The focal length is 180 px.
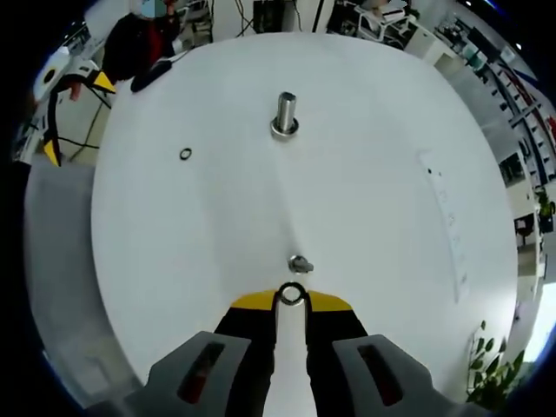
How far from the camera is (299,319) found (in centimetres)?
18.2

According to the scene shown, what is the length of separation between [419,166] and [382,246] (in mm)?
163

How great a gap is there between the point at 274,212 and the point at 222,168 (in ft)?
0.277

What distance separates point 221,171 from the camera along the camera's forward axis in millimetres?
212

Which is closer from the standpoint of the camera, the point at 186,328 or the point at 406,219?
the point at 186,328

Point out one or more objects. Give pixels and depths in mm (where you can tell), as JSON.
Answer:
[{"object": "small bolt", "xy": [300, 262], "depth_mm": 191}, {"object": "large bolt", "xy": [286, 115], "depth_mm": 185}, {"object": "small washer", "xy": [282, 294]}]

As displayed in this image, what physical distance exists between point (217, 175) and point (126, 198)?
0.150 meters

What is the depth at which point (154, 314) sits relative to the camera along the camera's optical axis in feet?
0.540

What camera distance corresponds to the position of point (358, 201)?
219mm

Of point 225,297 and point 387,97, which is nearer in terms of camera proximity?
point 225,297

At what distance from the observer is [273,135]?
228 mm

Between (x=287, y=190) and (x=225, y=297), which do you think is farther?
(x=287, y=190)

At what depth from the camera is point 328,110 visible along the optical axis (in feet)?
0.818

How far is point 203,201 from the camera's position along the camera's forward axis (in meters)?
0.203

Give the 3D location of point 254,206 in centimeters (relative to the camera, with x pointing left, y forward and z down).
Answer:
(3.4, 20.6, -0.7)

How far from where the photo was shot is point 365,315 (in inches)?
7.37

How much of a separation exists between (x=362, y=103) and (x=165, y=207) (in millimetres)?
347

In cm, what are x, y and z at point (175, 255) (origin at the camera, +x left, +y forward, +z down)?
(12.7, 18.6, 5.0)
